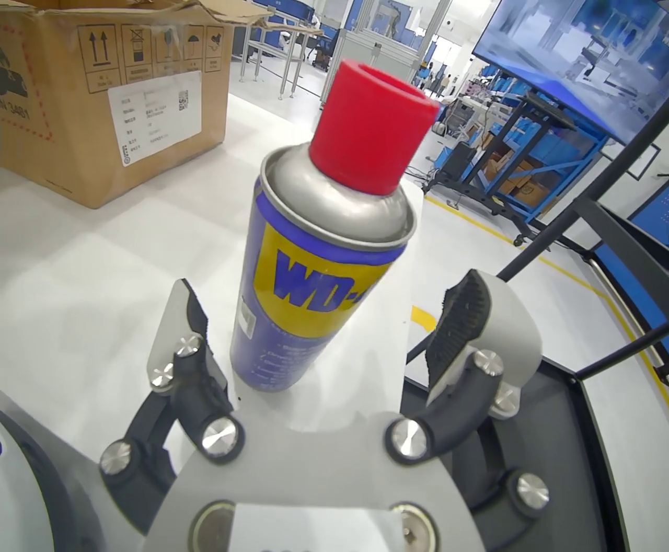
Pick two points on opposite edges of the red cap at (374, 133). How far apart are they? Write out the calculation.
True span ≈ 3.0 cm
Edges: (323, 109), (414, 152)
Span in pixels = √((414 − 323)² + (152 − 109)²) = 101 px
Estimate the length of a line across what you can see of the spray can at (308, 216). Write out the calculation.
True span ≈ 5.5 cm
Edges: (259, 177), (382, 275)
Span in pixels = √((382 − 259)² + (275 − 177)²) = 157 px
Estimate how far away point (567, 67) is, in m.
1.57
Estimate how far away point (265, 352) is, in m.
0.13
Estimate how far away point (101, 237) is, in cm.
22.0
